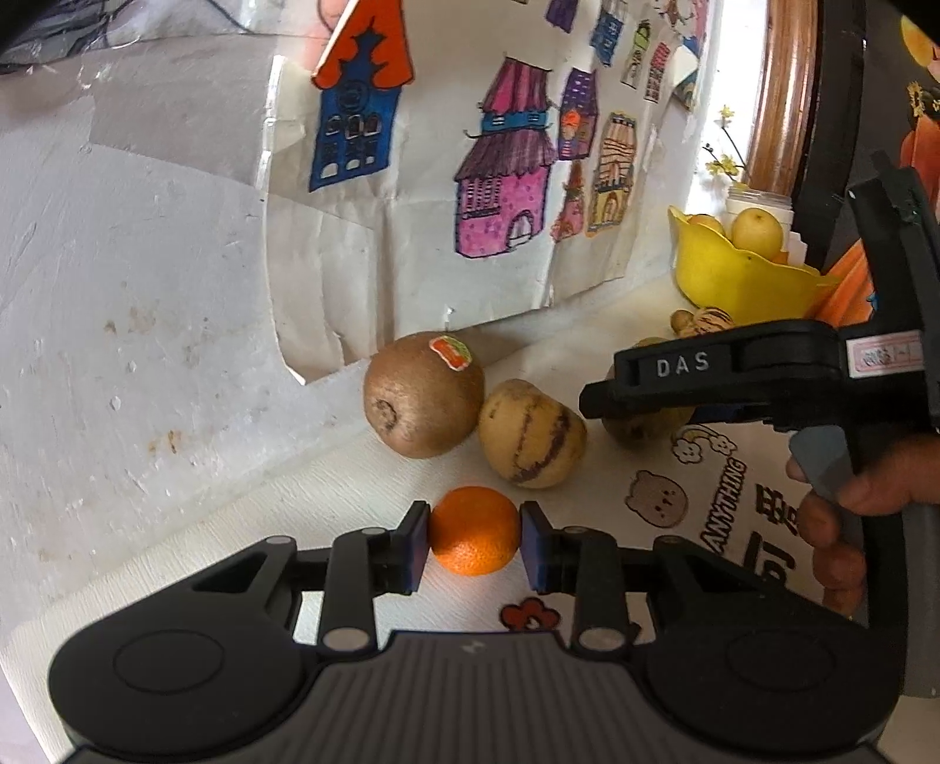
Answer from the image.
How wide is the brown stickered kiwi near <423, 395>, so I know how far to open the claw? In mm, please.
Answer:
56
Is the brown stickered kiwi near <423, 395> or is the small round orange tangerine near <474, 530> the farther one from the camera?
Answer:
brown stickered kiwi
